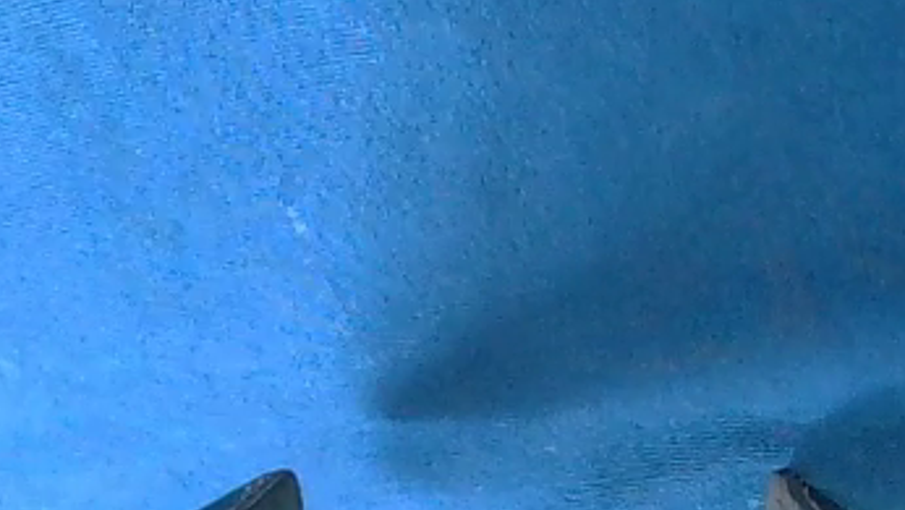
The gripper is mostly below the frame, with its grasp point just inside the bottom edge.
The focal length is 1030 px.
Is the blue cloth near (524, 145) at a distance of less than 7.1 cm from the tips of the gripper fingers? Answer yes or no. yes
